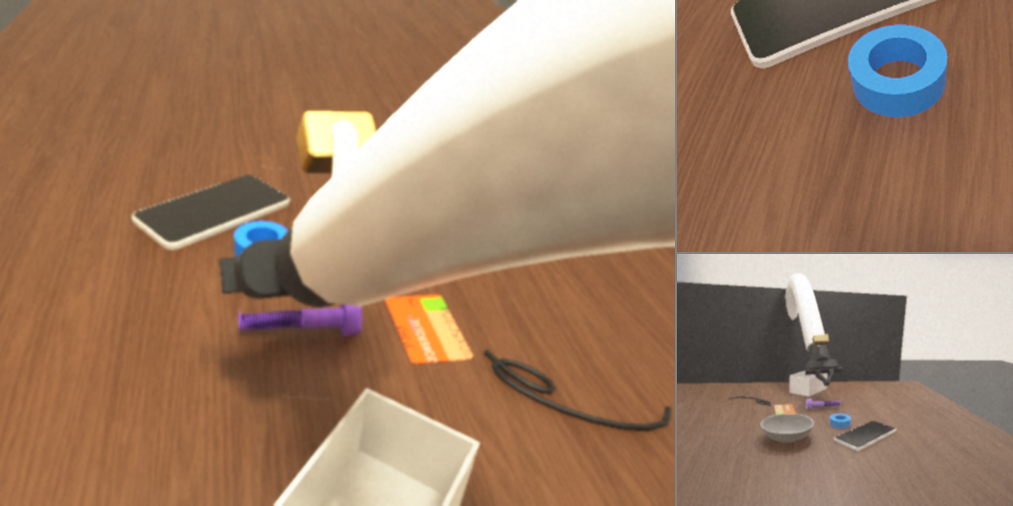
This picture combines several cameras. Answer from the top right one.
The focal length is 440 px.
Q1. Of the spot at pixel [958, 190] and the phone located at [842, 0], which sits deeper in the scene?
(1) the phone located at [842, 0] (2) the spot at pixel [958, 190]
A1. 1

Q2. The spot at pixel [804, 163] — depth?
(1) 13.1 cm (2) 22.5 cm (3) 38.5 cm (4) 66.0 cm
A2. 2

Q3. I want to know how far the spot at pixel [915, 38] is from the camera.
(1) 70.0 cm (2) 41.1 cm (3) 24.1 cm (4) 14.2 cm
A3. 3

